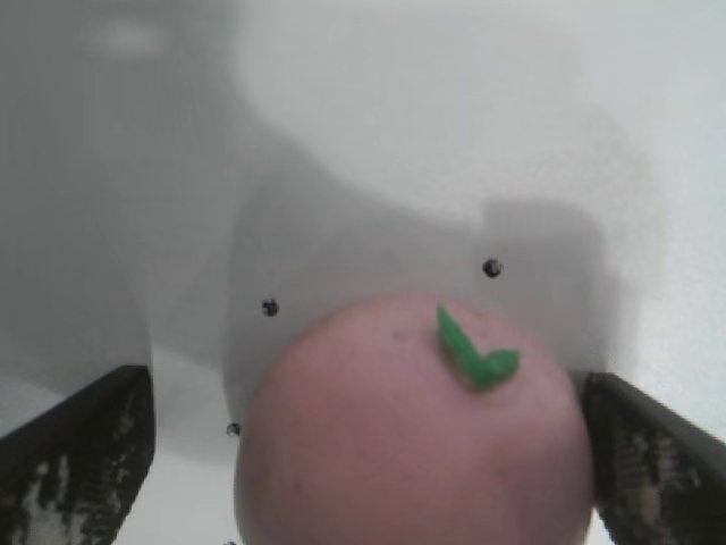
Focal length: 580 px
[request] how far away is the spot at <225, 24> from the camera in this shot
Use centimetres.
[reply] approx. 11.2 cm
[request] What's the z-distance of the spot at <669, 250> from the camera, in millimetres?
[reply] approx. 120 mm
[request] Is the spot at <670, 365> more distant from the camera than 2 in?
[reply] yes
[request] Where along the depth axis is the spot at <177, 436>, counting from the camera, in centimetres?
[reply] approx. 12.9 cm
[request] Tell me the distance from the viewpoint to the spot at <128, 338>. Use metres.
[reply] approx. 0.123 m
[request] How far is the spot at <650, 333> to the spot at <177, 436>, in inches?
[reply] approx. 4.1 in
